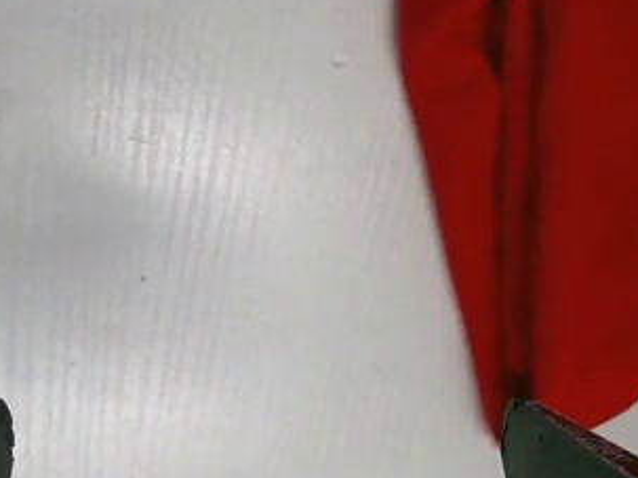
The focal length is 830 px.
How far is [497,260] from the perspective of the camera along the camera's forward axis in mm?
279

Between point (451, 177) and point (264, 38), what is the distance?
0.075 meters

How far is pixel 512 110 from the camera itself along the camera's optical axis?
10.30 inches

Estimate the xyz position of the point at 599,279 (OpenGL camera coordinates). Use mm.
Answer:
(94, -14, -286)

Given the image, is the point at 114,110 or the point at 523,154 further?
the point at 523,154

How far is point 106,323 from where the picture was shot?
22.5 centimetres

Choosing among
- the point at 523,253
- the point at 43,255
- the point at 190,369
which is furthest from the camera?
the point at 523,253

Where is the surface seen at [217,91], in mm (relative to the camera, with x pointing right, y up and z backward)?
(-28, 39, -226)

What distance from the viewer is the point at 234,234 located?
237mm

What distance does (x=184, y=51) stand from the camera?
0.220 metres

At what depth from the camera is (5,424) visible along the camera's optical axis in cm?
14.1

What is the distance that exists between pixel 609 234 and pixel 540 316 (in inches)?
1.42

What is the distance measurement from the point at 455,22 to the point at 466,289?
0.084 m

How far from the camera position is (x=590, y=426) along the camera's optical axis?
30.1 cm

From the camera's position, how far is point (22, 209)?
20.9 centimetres

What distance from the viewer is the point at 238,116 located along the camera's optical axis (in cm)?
23.0

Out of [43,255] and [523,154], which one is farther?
[523,154]

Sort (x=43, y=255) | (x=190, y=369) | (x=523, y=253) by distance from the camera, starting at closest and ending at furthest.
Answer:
(x=43, y=255)
(x=190, y=369)
(x=523, y=253)

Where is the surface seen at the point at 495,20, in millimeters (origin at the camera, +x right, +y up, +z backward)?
(52, 65, -258)

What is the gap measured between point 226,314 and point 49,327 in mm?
51

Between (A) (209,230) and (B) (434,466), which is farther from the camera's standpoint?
(B) (434,466)

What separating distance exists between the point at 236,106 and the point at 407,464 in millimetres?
139

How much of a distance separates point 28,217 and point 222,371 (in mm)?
73
